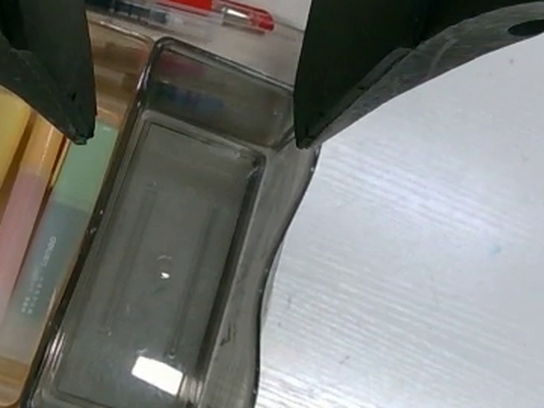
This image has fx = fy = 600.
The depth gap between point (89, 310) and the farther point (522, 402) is 5 centimeters.
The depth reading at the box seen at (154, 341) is 27 centimeters.
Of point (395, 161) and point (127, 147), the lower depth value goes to point (127, 147).
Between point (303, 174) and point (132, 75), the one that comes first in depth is point (303, 174).
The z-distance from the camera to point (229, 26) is 33 centimeters.
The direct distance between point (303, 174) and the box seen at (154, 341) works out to 10 centimeters.
